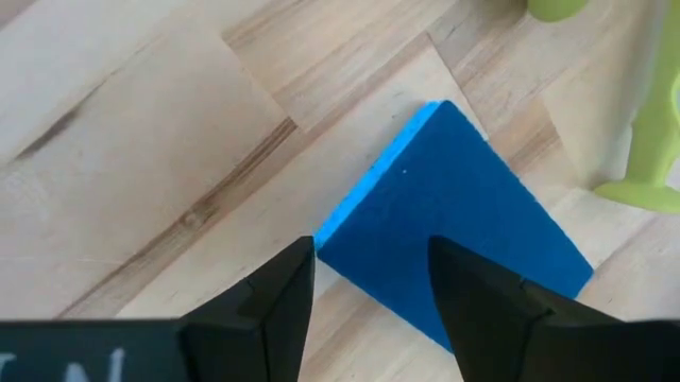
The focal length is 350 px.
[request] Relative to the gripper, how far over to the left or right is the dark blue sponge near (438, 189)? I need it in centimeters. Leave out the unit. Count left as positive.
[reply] -1.9
